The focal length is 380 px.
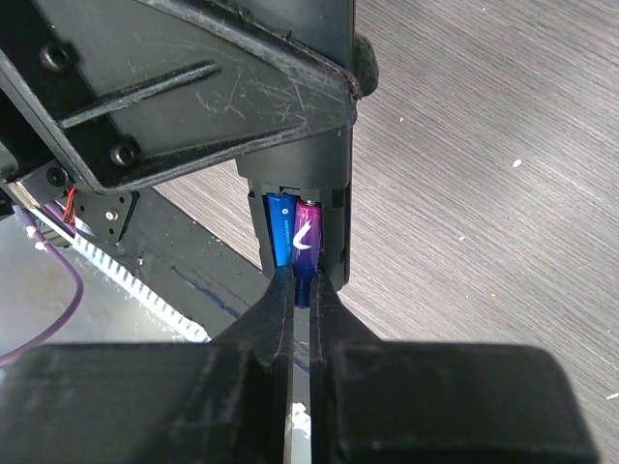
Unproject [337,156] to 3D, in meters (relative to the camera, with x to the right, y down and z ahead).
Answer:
(0.008, -0.023, 0.113)

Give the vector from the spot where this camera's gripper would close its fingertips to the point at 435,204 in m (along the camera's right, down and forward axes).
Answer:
(0.092, -0.037, 0.120)

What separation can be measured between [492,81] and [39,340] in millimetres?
385

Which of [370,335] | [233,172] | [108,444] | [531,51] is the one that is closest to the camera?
[108,444]

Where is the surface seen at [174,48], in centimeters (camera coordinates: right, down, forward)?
(-3.4, -4.6, 9.4)

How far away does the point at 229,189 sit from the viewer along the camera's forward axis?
32.5 centimetres

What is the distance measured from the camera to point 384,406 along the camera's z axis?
0.031 m

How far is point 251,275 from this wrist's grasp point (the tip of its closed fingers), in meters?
0.204

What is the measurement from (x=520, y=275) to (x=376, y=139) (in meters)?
0.139

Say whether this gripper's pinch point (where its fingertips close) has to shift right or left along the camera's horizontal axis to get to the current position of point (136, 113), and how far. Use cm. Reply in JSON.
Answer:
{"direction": "left", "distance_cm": 4.8}

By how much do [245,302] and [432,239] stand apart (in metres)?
0.182

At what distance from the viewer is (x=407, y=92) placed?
0.252 m

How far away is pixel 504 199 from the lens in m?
0.253

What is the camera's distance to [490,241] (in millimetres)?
264

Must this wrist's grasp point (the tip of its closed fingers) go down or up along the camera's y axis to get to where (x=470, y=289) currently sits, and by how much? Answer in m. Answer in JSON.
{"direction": "down", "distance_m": 0.025}

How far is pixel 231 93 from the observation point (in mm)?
98

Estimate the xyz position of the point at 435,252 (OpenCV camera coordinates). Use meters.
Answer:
(0.093, 0.016, 0.281)

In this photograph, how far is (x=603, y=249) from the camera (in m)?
0.242

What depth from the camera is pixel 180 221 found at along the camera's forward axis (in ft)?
1.161

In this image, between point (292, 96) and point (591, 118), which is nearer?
point (292, 96)

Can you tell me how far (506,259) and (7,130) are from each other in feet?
0.912

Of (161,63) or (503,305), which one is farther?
(503,305)

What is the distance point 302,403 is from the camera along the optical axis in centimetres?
37.1

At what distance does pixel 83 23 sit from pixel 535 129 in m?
0.241

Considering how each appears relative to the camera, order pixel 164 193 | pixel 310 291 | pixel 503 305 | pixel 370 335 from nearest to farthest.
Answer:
pixel 370 335, pixel 310 291, pixel 503 305, pixel 164 193

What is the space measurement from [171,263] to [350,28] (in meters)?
0.330
